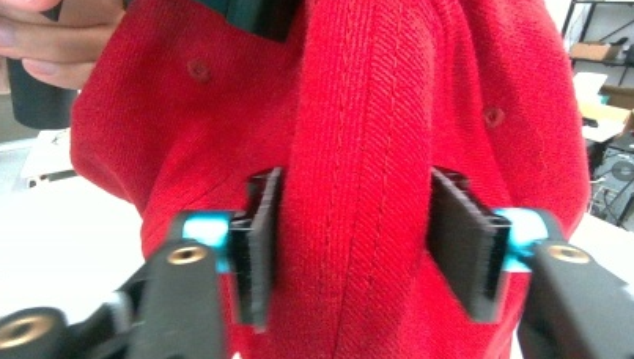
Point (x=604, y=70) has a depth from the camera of 254.1 cm.
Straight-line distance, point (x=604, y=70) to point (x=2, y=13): 340.3 cm.
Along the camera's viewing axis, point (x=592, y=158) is 137.9 cm out.
